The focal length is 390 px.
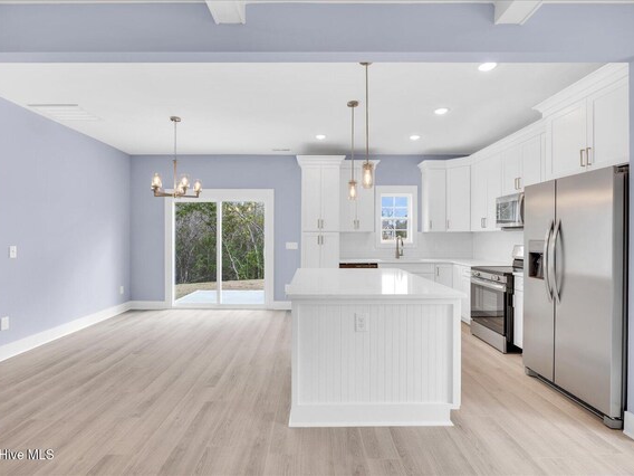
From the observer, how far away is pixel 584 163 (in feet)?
10.4

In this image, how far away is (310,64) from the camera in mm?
3183

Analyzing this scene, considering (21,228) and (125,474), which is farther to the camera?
(21,228)

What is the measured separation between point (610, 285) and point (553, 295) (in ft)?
1.86

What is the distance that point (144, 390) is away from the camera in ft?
10.4

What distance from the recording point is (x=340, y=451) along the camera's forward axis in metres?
2.28

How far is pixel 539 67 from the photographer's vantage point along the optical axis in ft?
10.8

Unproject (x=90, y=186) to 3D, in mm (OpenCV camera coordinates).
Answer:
(-3212, -737, 5475)

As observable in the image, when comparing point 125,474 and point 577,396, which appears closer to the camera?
point 125,474

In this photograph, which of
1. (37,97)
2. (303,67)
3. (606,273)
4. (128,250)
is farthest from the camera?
(128,250)

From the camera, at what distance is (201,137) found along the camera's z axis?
18.2 feet

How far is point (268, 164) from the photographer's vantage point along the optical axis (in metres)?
6.62

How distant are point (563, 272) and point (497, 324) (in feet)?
5.20

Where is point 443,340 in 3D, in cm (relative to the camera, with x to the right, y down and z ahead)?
(85, 69, 264)

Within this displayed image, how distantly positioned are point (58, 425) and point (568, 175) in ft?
13.6

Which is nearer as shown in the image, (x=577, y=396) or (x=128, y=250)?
(x=577, y=396)

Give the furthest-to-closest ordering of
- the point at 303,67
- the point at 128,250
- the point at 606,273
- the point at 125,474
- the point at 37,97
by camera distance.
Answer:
the point at 128,250 > the point at 37,97 > the point at 303,67 > the point at 606,273 > the point at 125,474

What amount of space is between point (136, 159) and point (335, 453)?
235 inches

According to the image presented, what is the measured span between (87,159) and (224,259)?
252 cm

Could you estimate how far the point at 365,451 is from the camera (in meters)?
2.28

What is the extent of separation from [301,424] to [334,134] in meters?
3.87

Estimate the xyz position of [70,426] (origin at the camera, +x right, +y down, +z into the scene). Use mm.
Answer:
(-1644, 1255, 2571)

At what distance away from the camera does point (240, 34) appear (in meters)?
2.34
